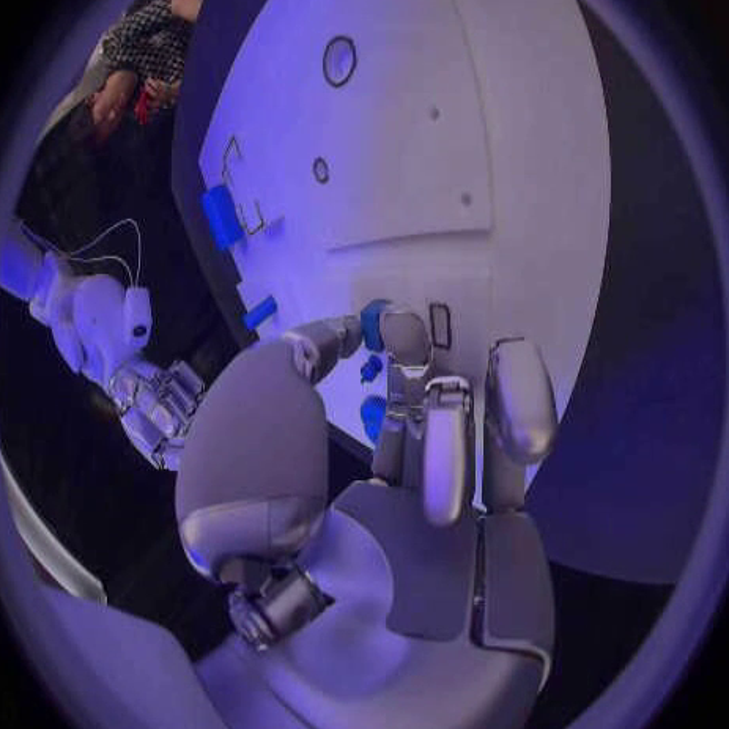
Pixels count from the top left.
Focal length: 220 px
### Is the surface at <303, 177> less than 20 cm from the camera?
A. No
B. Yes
B

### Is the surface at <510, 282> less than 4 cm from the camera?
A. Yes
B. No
B

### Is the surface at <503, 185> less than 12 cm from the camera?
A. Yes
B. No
A

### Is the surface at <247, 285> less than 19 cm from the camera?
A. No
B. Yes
A

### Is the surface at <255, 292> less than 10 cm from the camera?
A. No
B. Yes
A

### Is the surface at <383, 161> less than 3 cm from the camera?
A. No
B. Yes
A

